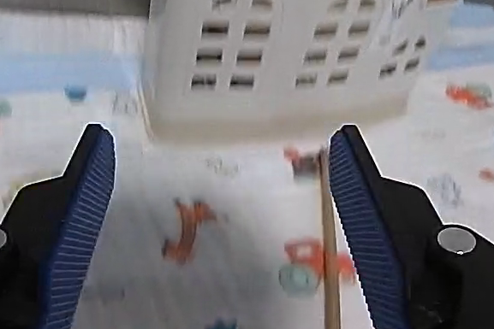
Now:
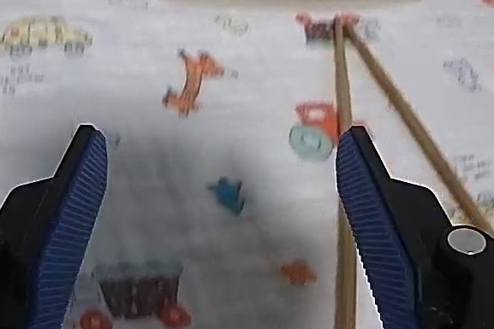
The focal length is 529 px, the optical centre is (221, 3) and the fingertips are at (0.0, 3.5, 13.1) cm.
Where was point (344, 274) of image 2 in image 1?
out of view
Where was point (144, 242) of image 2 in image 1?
out of view
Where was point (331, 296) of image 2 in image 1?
out of view
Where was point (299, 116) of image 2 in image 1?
[288, 255]
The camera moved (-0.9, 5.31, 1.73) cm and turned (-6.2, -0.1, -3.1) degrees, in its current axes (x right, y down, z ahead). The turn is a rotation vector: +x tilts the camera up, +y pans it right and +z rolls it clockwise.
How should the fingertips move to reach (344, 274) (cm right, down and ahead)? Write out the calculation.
Same point in image 1: out of view, so can't triangulate
Estimated depth ≈ 19.6 cm
Right of the camera ≈ 5.2 cm
Down from the camera ≈ 11.4 cm
Offset = (right, down, depth) − fingertips = (5.2, 11.4, 19.6) − (0.0, 3.5, 13.1) = (5.2, 7.9, 6.5) cm
Between the fingers? no
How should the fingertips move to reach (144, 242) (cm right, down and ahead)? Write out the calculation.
Same point in image 1: out of view, so can't triangulate
Estimated depth ≈ 19.2 cm
Right of the camera ≈ -3.0 cm
Down from the camera ≈ 9.4 cm
Offset = (right, down, depth) − fingertips = (-3.0, 9.4, 19.2) − (0.0, 3.5, 13.1) = (-3.0, 5.9, 6.1) cm
Between the fingers? no
